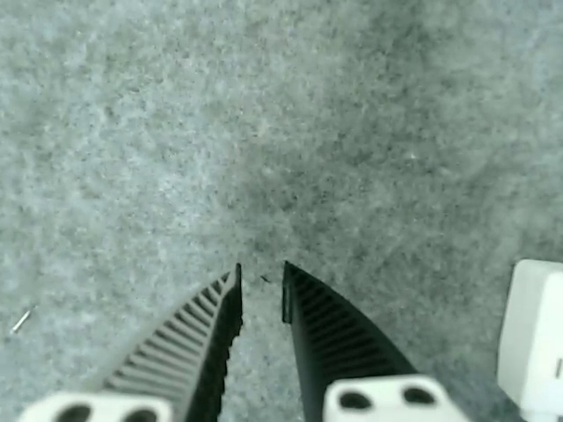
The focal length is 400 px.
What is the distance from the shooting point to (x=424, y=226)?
5.56 inches

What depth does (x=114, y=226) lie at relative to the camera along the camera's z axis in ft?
0.448

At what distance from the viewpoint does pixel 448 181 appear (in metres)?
0.140

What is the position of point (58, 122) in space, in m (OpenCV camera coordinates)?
(-0.073, -0.029, 0.133)

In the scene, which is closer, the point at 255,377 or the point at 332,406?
the point at 332,406

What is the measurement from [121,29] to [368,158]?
0.305ft

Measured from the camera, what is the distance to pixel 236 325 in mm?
114

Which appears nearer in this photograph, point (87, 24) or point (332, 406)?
point (332, 406)

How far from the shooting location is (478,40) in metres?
0.136

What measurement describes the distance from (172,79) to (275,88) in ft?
0.113

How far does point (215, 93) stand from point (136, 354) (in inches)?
3.40

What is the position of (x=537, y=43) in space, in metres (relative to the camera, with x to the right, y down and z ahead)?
(0.089, -0.058, 0.137)

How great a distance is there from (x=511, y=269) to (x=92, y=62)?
0.532ft

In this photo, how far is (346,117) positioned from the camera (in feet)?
0.448

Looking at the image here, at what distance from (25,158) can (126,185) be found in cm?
3.4

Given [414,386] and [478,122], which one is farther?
[478,122]

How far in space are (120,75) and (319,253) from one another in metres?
0.091

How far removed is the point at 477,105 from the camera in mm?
138

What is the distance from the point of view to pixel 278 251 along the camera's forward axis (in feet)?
0.459

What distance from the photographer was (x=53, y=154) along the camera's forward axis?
0.438 feet

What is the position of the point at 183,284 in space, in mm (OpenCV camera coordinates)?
(-34, 26, 139)
